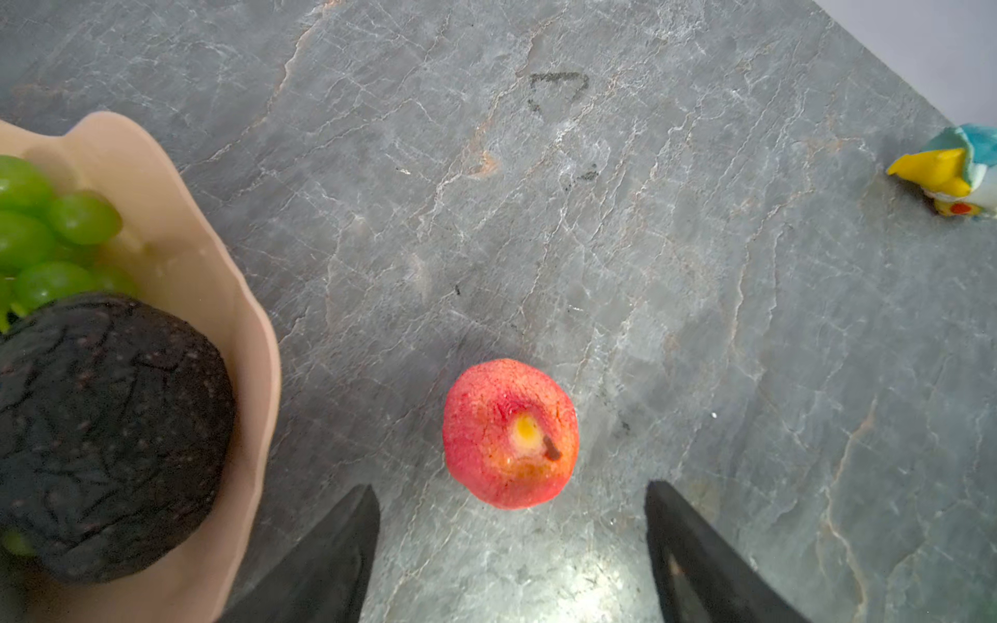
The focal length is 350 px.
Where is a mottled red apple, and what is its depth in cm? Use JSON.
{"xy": [510, 422], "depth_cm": 13.5}
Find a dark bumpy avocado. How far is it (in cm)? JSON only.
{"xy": [116, 388], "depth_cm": 9.6}
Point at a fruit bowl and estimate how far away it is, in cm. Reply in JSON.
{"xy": [109, 159], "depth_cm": 13.2}
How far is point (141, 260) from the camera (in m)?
0.155
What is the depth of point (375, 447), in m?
0.173
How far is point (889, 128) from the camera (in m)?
0.262
